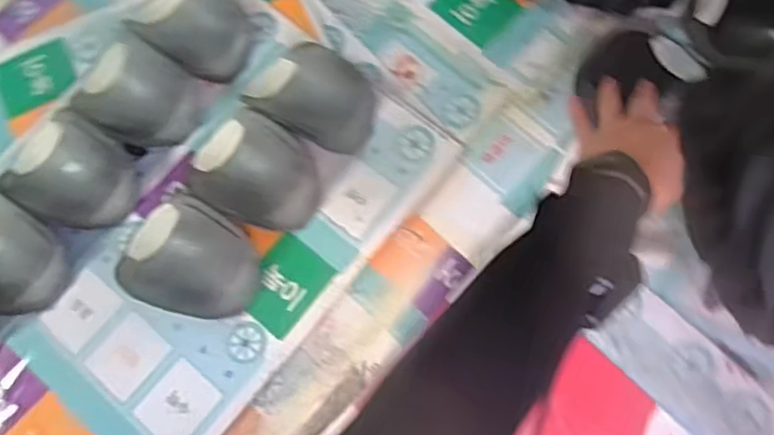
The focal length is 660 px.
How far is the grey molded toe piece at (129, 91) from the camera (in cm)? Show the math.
Edges: (93, 65), (192, 132)
Physical size ≈ 12.8 cm
Size in the image = √((192 - 93)² + (132 - 65)²) = 120 px
Distance = focal length × physical size / size in the image = 660 × 12.8 / 120 = 70.4 cm
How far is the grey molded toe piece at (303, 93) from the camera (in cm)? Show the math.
Edges: (259, 74), (368, 140)
Physical size ≈ 13.3 cm
Size in the image = √((368 - 259)² + (140 - 74)²) = 127 px
Distance = focal length × physical size / size in the image = 660 × 13.3 / 127 = 69.1 cm
